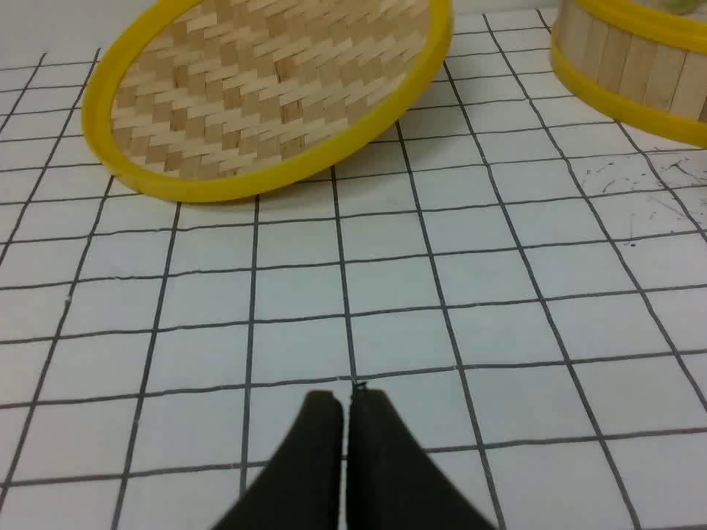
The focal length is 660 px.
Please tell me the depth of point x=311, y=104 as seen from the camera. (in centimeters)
43.8 centimetres.

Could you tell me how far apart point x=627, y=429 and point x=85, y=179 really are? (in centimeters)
34.8 centimetres.

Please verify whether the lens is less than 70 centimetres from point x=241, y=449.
Yes.

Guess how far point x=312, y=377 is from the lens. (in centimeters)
30.1 centimetres.

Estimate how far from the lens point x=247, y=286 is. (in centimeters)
34.8 centimetres.

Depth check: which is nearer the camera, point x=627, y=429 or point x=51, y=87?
Point x=627, y=429.

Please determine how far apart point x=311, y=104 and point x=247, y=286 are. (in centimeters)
15.0 centimetres.

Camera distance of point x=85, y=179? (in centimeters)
43.1 centimetres.

